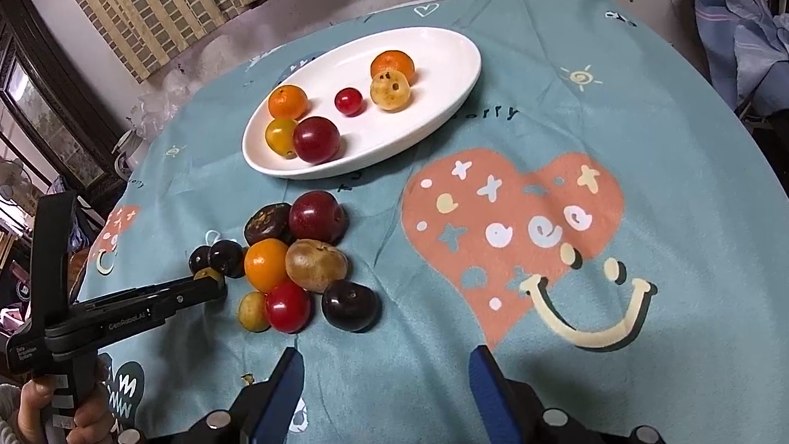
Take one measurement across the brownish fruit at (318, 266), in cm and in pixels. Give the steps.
Actual size ≈ 4.0 cm
Endpoints: (286, 257), (346, 275)
Size in pixels = √((346 − 286)² + (275 − 257)²) = 63 px
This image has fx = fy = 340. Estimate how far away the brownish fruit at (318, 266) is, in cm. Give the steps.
Distance = focal length × actual size ÷ size in pixels = 340 × 4.0 ÷ 63 = 21.6 cm
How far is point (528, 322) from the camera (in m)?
0.164
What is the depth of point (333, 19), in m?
0.859
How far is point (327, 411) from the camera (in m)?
0.180
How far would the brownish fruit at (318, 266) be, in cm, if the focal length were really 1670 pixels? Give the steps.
Distance = focal length × actual size ÷ size in pixels = 1670 × 4.0 ÷ 63 = 106.0 cm
